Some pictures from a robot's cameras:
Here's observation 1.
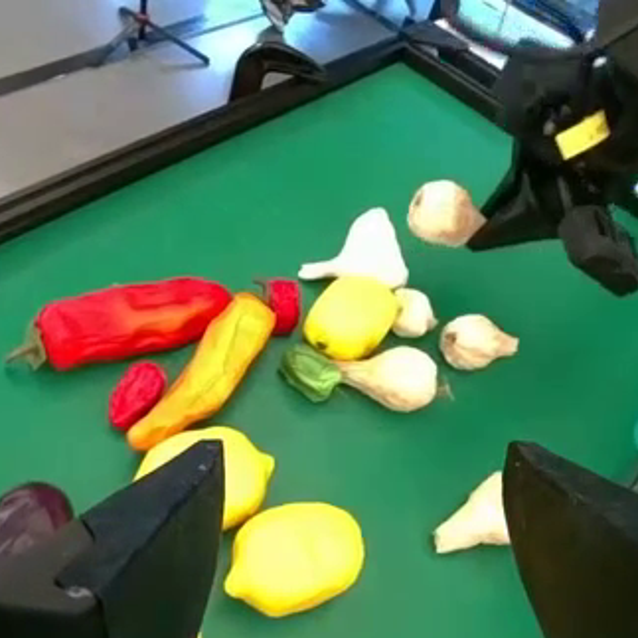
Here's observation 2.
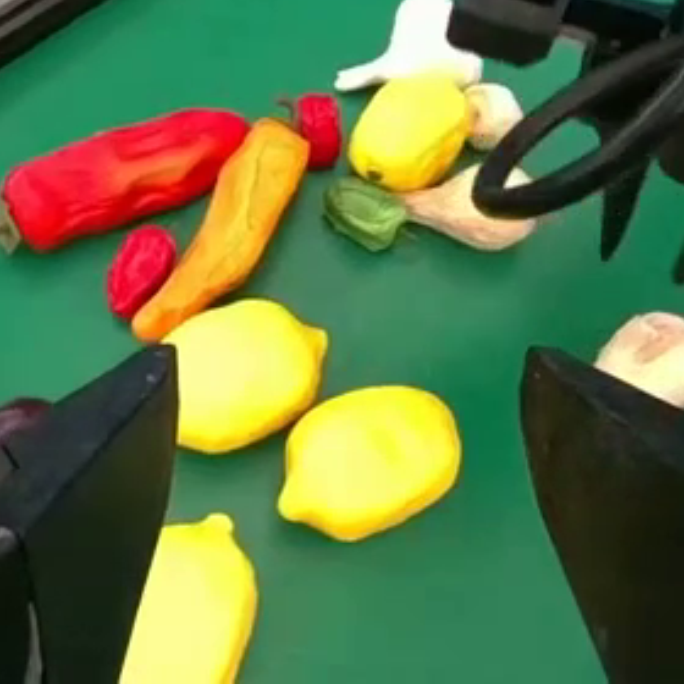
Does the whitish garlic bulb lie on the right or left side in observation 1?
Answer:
Right.
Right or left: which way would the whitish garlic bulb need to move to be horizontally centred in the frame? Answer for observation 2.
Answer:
Left.
